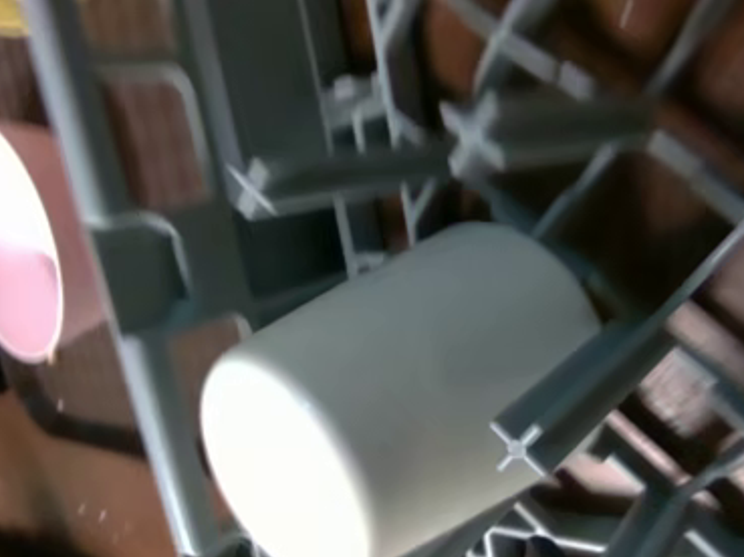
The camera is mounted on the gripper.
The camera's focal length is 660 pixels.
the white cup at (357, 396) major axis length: 4.0 inches.
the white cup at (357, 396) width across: 2.3 inches.
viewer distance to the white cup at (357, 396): 5.2 inches.
